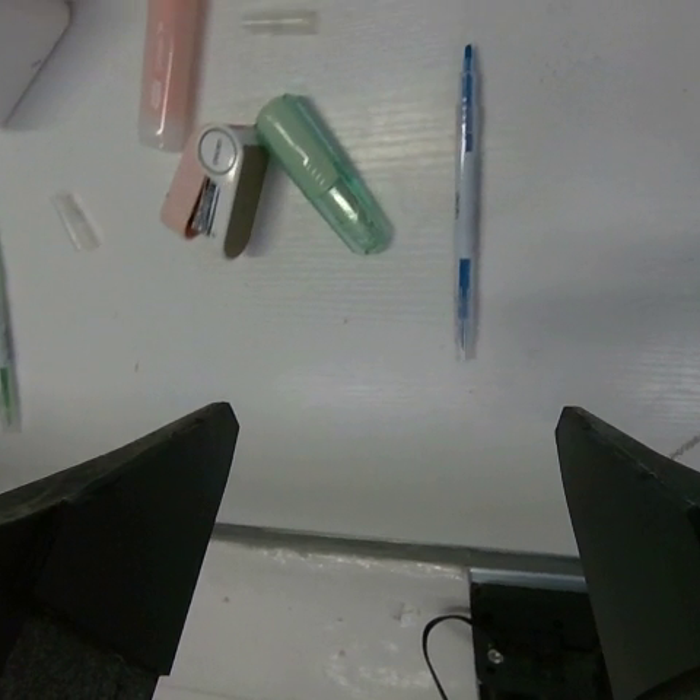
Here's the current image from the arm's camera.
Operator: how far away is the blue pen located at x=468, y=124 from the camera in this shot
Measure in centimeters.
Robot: It's 26cm away.
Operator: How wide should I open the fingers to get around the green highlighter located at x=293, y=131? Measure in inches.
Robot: I'd say 1in.
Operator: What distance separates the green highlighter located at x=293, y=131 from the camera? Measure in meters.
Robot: 0.27m.
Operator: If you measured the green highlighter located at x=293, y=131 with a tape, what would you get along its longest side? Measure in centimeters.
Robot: Probably 9cm.
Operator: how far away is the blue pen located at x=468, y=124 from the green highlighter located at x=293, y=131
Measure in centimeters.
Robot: Best guess: 8cm.
